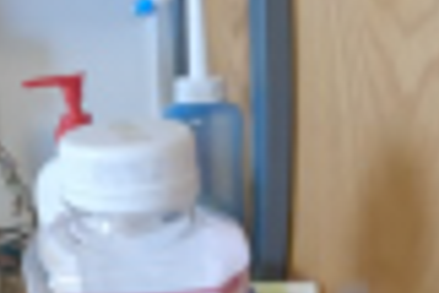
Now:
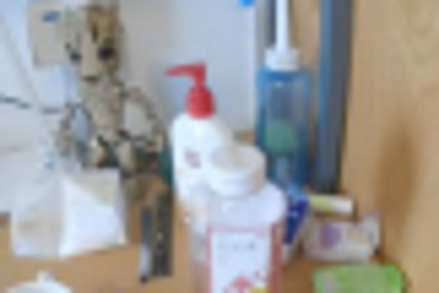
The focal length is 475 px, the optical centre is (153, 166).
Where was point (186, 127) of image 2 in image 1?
[58, 177]
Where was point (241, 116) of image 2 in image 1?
hidden
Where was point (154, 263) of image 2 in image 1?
out of view
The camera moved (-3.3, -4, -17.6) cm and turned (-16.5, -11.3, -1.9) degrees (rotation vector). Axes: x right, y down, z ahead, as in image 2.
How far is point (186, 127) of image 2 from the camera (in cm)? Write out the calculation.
In image 1: (58, 177)
Lens distortion: small
With the camera's turn undone = (58, 177) rotated by (16.5, 11.3, 1.9) degrees = (154, 36)
Parallax in y = 36 − 127 = -91 px
Pixels from centre = 36 − 166 = -130 px
Depth = (focal length × move down − pixels from centre × move ahead) ÷ parallax = (475 × (-4) − (-130) × (-17.6)) ÷ (-91) = (-1900 − 2288) ÷ (-91) = -4188 ÷ (-91) = 46.0 cm
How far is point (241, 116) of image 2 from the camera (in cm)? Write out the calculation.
In image 1: hidden, so can't triangulate
Estimated depth ≈ 72.0 cm
